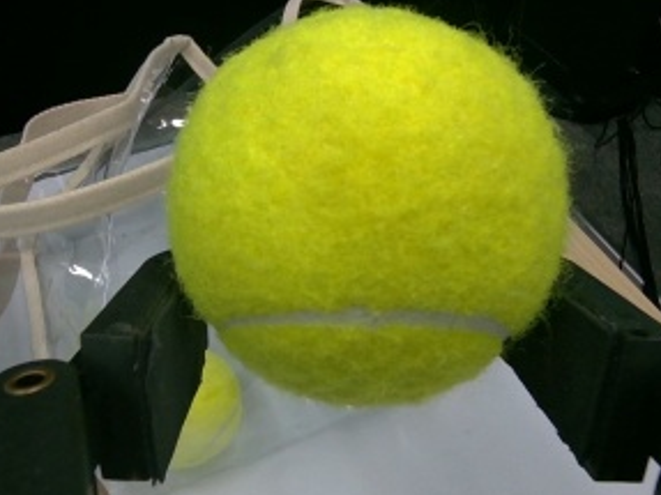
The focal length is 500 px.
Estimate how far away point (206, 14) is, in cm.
115.7
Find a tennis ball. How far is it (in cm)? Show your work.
Location: (210, 429)
Endpoints: (199, 463), (229, 367)
Apparent size = sqrt((229 - 199)^2 + (463 - 367)^2) = 101 px
Actual size: about 5.4 cm
Distance from the camera = focal length * actual size / apparent size = 500 * 5.4 / 101 = 26.7 cm
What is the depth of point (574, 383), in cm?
7.8
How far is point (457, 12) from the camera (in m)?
1.339
